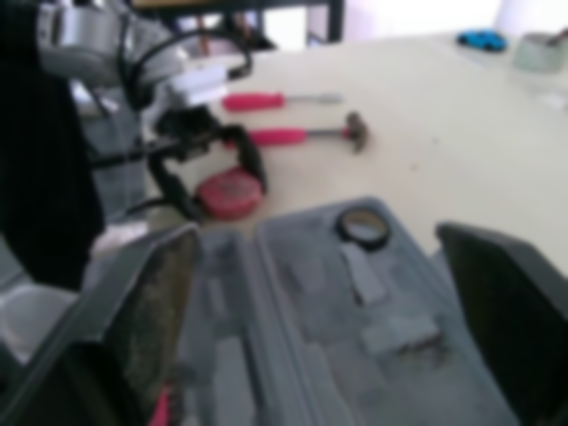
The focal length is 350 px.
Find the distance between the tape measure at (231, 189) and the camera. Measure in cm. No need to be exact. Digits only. 33
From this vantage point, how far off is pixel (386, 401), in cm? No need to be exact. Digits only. 19
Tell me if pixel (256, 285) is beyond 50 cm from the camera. Nope.
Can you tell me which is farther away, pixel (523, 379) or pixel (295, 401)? pixel (295, 401)
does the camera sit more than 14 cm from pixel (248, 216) Yep.
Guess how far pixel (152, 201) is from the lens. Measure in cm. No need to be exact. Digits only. 32
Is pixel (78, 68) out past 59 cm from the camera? Nope.
